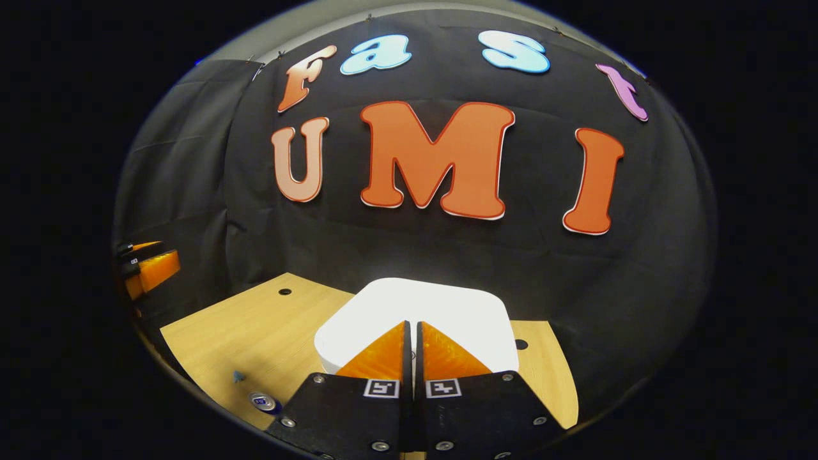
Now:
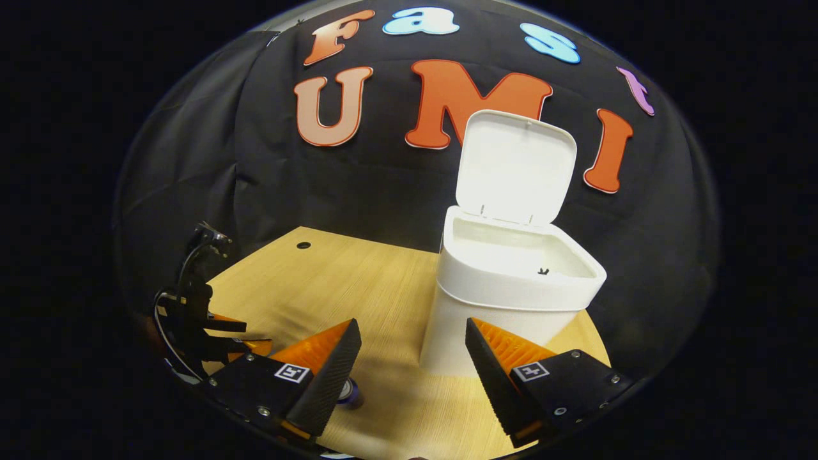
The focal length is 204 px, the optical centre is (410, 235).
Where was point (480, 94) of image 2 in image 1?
[430, 139]
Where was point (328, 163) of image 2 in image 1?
[302, 218]
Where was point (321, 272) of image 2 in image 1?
[292, 320]
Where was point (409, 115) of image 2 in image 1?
[364, 171]
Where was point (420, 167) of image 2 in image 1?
[379, 224]
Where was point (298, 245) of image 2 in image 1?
[280, 291]
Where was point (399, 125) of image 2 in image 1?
[356, 182]
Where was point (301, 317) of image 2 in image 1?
[267, 357]
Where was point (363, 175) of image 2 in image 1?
[330, 231]
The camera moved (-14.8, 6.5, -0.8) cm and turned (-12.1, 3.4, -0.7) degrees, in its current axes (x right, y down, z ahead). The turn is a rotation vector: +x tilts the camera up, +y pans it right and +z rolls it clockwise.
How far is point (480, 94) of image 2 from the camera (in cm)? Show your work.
Same point in image 1: (430, 139)
Lens distortion: too large to triangulate
Depth ≈ 37.4 cm
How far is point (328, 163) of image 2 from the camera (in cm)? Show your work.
Same point in image 1: (302, 218)
Lens distortion: too large to triangulate
Depth ≈ 61.4 cm
